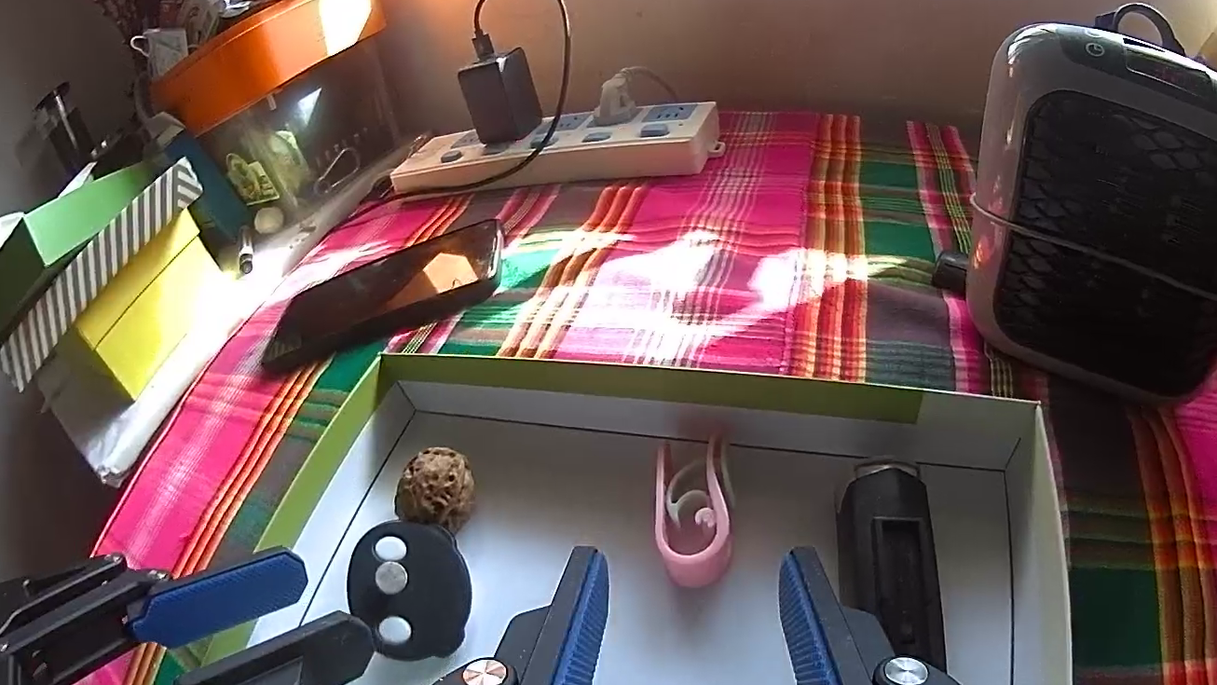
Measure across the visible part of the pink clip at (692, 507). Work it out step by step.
True size ≈ 3.9 cm
Endpoints: (692, 463), (694, 588)
Apparent size = √((694 − 692)² + (588 − 463)²) = 125 px
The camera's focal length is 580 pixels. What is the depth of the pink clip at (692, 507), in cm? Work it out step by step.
Depth = focal length × true size / apparent size = 580 × 3.9 / 125 = 18.1 cm
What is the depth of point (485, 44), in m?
0.331
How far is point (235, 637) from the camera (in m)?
0.136
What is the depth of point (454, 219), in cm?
36.1
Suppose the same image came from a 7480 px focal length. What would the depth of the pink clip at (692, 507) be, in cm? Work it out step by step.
Depth = focal length × true size / apparent size = 7480 × 3.9 / 125 = 233.4 cm
